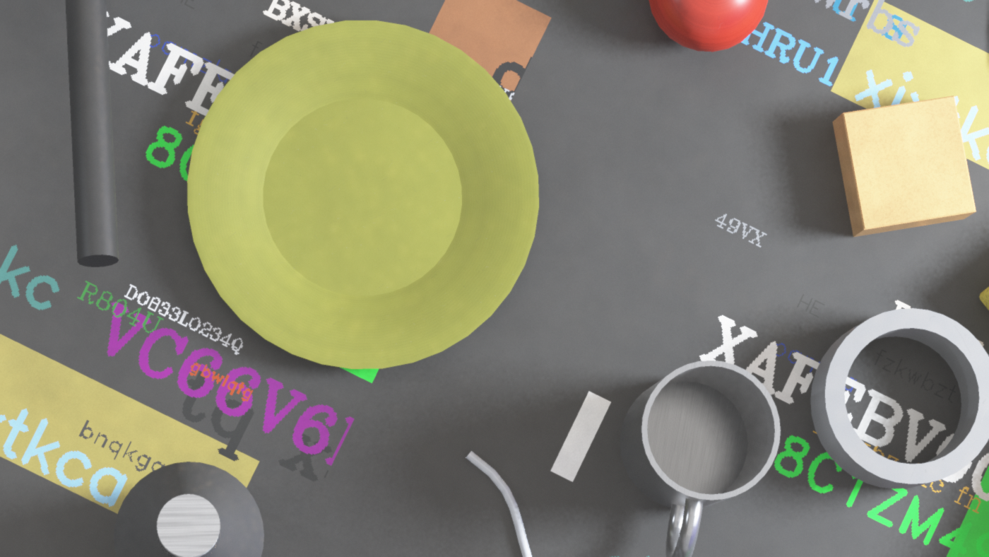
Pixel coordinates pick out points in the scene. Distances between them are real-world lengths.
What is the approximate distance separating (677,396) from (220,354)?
25.9 centimetres

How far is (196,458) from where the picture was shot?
2031mm

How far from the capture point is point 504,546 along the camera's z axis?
6.691 ft

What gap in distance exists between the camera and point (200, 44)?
205.8 centimetres

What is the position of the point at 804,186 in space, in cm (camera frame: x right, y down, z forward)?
(17.7, -5.2, 207.7)

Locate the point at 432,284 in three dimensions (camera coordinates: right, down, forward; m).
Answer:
(-0.035, 0.003, 2.046)

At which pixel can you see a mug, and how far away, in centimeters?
(699,442), 205.1 centimeters

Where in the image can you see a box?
[903, 166]

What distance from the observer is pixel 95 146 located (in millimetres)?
1932

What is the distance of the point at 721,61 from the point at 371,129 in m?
0.205

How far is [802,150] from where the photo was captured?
6.822ft

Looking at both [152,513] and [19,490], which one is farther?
[19,490]

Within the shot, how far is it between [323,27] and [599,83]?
161 millimetres

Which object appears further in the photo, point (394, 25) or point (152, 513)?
point (394, 25)

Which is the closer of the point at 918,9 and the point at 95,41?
the point at 95,41

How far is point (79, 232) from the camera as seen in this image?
192.2cm

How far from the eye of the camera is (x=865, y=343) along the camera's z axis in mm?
2021

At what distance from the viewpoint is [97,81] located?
1.944 m

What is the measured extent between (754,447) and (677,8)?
9.80 inches
